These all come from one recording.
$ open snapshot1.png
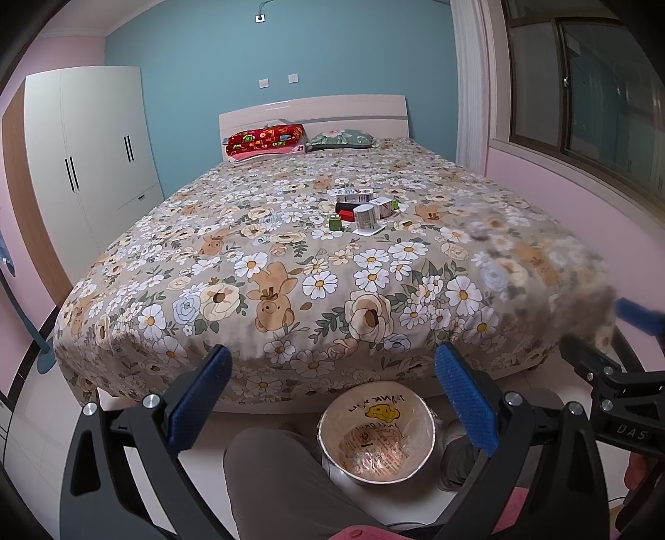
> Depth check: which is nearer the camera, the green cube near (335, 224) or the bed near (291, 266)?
The bed
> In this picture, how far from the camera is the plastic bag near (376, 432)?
67.0 cm
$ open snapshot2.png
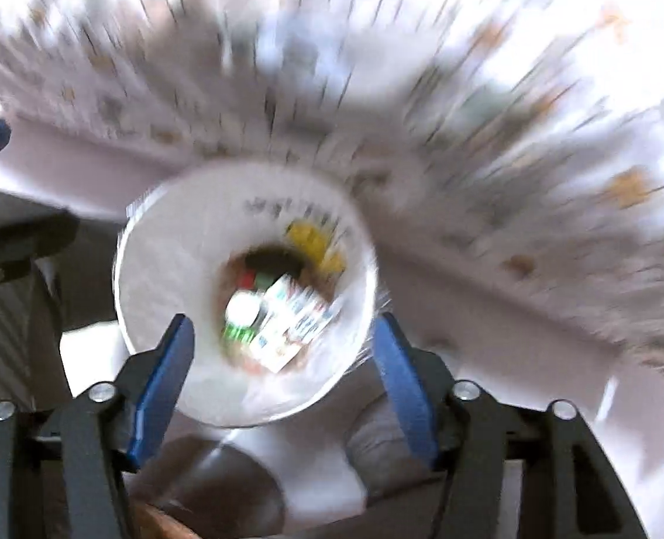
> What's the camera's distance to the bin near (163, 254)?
37.5 cm
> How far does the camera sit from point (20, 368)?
19.0 cm
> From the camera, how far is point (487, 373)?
55.1 cm
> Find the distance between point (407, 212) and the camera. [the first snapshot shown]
71.5 cm
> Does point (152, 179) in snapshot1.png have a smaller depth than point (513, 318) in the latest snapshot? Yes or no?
No
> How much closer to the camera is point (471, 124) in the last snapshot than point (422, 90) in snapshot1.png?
168.8 cm
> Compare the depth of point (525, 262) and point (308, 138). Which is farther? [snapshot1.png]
Point (308, 138)
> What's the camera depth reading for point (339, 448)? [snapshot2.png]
53.4 cm
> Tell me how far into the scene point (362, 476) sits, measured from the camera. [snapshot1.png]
56.7 cm
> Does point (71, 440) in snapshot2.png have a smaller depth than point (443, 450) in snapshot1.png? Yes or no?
Yes
